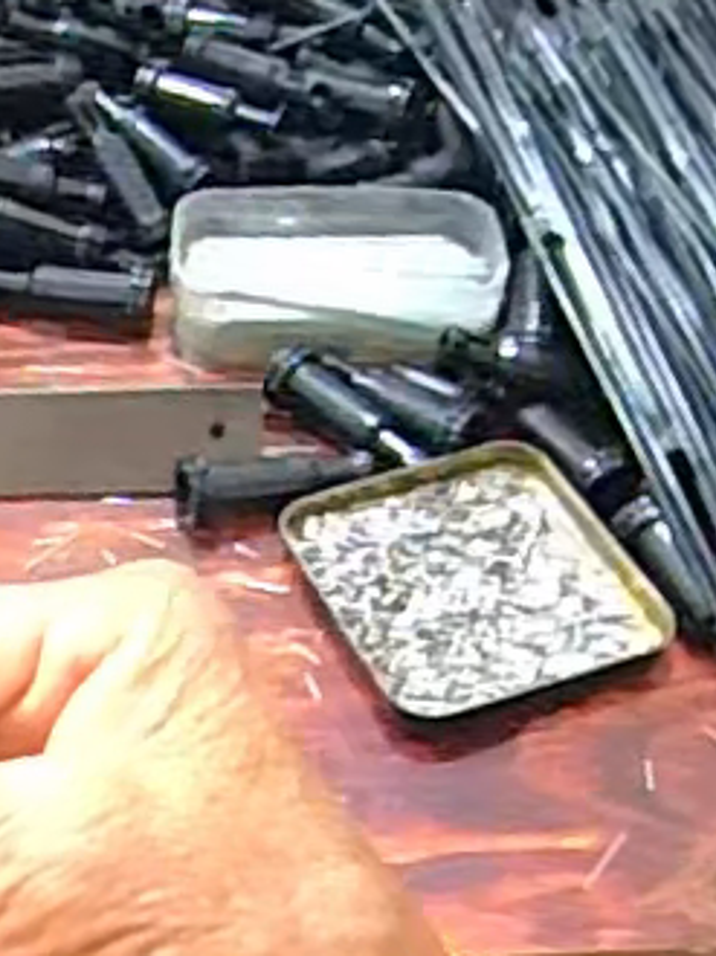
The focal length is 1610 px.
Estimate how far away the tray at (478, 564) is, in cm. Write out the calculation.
Opposite edges: (279, 519), (674, 636)
Real size ≈ 13.1 cm
Size in the image = sqrt((674 - 279)^2 + (636 - 519)^2) = 412 px
Depth = focal length * real size / size in the image = 1610 * 13.1 / 412 = 51.2 cm
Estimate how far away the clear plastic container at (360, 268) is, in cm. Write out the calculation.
Opposite edges: (169, 283), (511, 268)
Real size ≈ 12.7 cm
Size in the image = sqrt((511 - 169)^2 + (283 - 268)^2) = 342 px
Depth = focal length * real size / size in the image = 1610 * 12.7 / 342 = 59.8 cm
